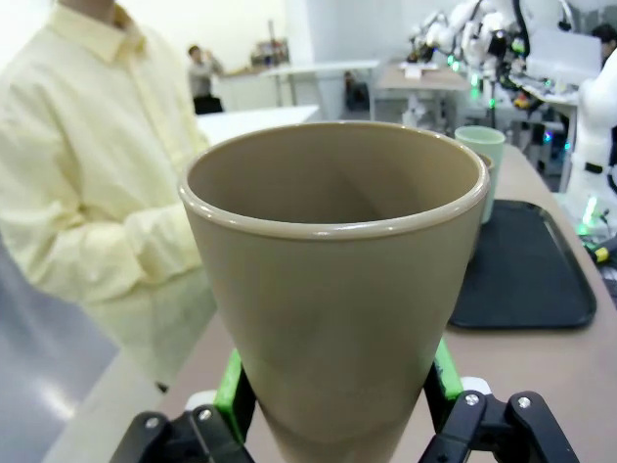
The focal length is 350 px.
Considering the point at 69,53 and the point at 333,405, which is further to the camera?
the point at 69,53

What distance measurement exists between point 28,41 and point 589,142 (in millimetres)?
1206

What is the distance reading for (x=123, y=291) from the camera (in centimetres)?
50.4

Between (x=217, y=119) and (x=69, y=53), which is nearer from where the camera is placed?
(x=69, y=53)

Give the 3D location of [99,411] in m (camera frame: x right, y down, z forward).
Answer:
(-0.963, 0.824, 1.296)

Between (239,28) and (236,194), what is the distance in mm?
4833

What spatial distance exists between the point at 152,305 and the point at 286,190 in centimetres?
53.9

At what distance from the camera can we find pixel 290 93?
3866 mm

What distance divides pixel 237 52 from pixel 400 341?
4927mm

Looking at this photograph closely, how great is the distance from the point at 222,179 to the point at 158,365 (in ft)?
2.306

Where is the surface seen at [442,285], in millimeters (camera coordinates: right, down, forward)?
(28, 11, 72)

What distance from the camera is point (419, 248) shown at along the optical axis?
0.061 meters

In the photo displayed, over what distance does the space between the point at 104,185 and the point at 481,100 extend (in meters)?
2.376

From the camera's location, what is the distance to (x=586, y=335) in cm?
35.5

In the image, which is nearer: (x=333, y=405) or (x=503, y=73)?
(x=333, y=405)

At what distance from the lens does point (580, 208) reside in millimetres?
783

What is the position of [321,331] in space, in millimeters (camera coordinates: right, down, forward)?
(3, 20, 70)

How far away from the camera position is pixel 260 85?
12.801 ft

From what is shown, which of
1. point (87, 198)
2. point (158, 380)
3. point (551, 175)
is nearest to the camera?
point (87, 198)

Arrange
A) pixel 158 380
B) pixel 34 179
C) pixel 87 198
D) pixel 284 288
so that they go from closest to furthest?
pixel 284 288
pixel 34 179
pixel 87 198
pixel 158 380

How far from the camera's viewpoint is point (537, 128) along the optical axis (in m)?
1.923

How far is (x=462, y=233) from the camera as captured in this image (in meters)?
0.067

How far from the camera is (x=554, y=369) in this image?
0.328 metres
